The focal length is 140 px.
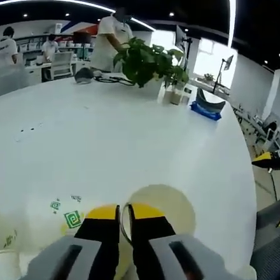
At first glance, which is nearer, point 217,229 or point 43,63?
point 217,229

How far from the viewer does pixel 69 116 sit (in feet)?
1.23

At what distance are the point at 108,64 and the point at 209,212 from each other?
1.35 m

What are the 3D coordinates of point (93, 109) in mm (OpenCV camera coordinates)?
(-159, -105, 435)

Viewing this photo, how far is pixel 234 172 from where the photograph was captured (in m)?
0.31

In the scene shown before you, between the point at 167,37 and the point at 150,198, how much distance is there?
20.195ft

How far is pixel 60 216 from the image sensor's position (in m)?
0.10

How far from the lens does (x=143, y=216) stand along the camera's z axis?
81 millimetres

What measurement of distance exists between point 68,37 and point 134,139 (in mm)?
5569

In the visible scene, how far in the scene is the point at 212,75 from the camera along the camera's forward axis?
3.37 m

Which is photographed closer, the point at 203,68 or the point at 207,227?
the point at 207,227

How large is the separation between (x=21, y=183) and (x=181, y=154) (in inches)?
13.89

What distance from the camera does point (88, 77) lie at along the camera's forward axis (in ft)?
2.33

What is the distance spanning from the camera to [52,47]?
2483mm

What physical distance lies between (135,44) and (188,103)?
17.14 inches

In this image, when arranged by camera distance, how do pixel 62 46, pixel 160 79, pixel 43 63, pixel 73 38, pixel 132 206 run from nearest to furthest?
pixel 132 206 → pixel 160 79 → pixel 43 63 → pixel 73 38 → pixel 62 46

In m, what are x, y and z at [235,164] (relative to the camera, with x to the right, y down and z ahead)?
(0.305, 0.074, 0.341)

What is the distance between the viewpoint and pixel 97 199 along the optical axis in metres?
0.19

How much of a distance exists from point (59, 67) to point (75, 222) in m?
2.88

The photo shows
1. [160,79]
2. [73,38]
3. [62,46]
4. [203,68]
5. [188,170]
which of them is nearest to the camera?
[188,170]

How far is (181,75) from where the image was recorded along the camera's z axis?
584mm

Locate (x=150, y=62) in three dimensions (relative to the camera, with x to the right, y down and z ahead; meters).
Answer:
(0.051, -0.329, 0.509)
